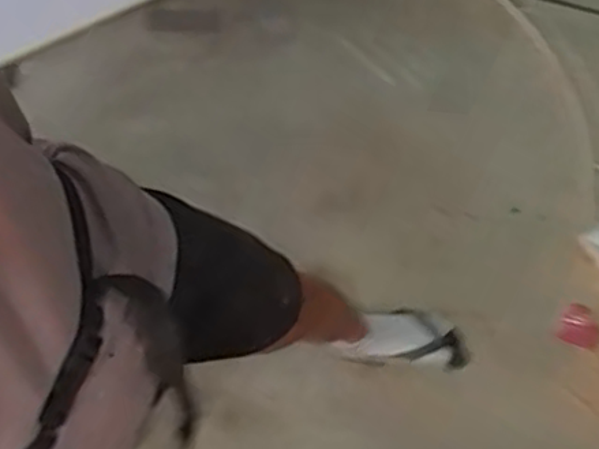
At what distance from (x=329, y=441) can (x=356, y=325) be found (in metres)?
0.319

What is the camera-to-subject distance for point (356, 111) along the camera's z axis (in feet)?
5.870

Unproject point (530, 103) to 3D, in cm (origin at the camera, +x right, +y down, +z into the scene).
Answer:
(52.0, -27.4, 170.1)

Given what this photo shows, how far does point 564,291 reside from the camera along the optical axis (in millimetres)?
1582

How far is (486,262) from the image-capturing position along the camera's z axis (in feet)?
5.342

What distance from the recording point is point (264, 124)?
5.787 feet

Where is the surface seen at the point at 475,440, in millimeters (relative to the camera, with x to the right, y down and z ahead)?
(341, 416, 1501)

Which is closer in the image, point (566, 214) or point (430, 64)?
point (566, 214)

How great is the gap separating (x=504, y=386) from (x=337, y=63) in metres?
0.829

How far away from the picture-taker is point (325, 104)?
1791 mm

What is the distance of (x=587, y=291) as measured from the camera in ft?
5.151

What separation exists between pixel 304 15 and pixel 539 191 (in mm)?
714

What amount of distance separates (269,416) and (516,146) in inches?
30.66

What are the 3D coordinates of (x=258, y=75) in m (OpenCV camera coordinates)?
(-0.095, -0.349, 1.809)

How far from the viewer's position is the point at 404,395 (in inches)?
60.84

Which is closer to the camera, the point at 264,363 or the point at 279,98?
the point at 264,363

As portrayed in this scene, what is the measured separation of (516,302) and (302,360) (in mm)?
460

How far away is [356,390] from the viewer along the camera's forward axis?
61.22 inches

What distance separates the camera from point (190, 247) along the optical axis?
0.755 meters

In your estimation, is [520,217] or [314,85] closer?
[520,217]

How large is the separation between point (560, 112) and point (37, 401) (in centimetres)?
146.9
